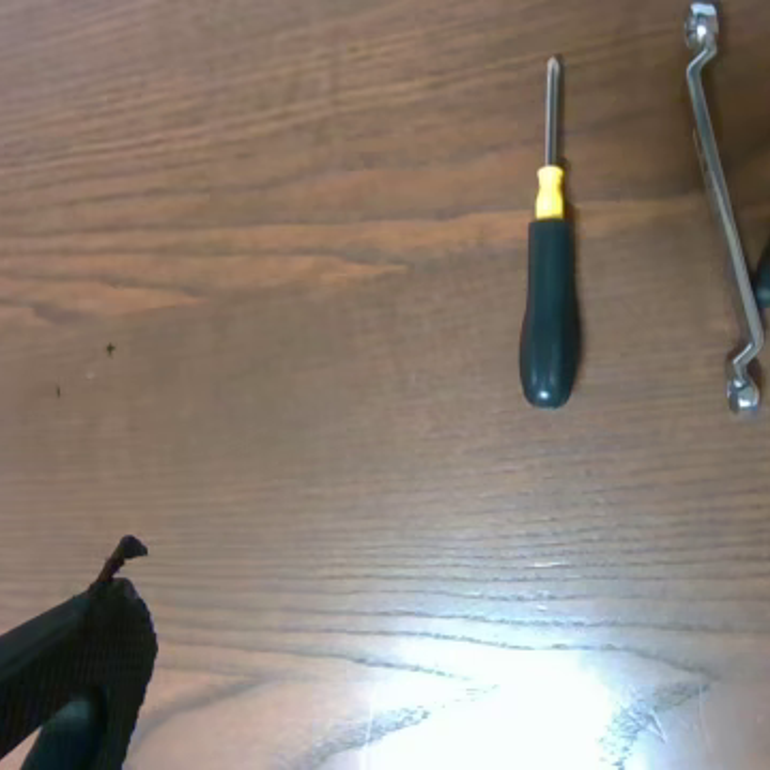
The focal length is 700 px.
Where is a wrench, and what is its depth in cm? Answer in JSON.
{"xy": [747, 405], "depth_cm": 26.3}
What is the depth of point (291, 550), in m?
0.315
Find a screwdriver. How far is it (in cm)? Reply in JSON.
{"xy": [552, 287], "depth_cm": 27.9}
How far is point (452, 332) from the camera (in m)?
0.303
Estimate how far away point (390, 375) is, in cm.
30.9
